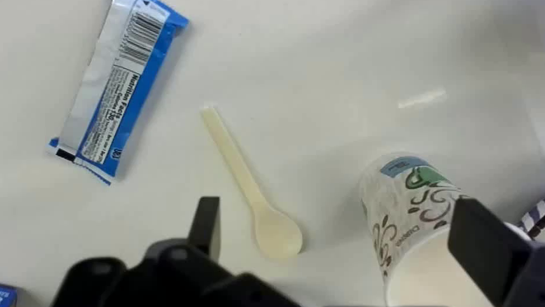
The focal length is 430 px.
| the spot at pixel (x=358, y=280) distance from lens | 15 inches |
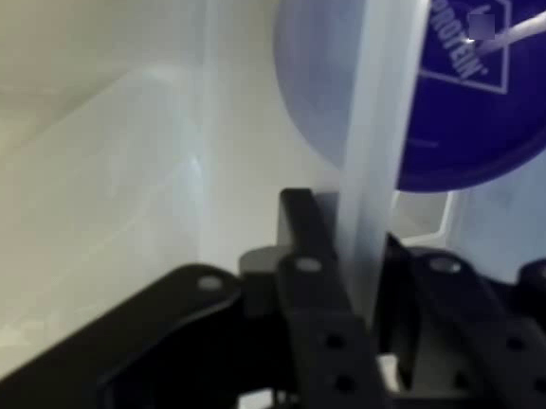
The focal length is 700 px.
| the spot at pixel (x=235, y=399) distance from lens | 5 inches |
